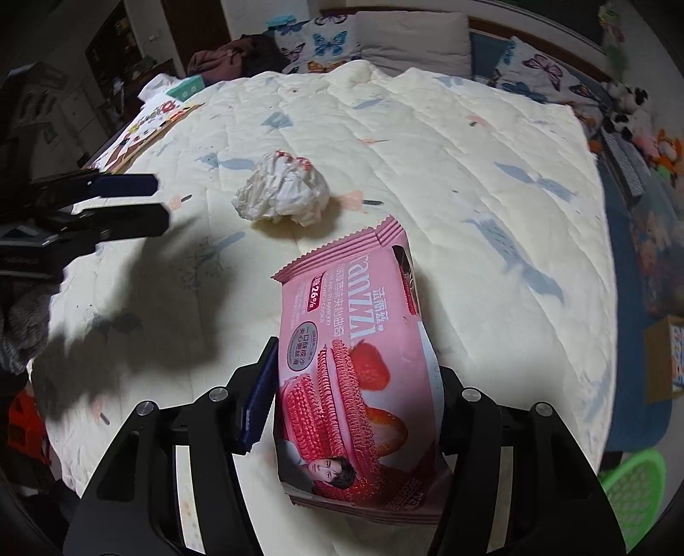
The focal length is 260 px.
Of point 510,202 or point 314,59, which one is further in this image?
point 314,59

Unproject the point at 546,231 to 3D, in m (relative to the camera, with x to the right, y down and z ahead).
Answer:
(0.158, -0.035, 0.159)

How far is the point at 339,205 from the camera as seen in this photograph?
187 millimetres

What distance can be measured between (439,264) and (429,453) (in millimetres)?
115

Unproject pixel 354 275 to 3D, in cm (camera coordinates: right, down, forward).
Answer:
(0.4, 0.0, 10.3)

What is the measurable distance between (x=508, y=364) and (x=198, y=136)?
1.426 feet

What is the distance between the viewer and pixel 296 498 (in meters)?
0.065

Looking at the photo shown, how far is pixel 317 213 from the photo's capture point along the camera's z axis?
162 mm

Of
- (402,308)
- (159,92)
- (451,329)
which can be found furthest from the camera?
(159,92)

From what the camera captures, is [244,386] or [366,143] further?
[366,143]

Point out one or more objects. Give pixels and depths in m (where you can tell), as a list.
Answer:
- green basket (633, 488)
- pink strawberry wafer packet (355, 325): 0.089 m

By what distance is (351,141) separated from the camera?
0.232m

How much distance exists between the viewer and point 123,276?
18.1 cm

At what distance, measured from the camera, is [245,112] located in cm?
31.1

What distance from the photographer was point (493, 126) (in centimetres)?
23.4

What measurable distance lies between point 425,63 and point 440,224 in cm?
126.9

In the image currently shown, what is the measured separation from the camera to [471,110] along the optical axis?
0.251 meters

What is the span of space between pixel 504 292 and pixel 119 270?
32.0 cm
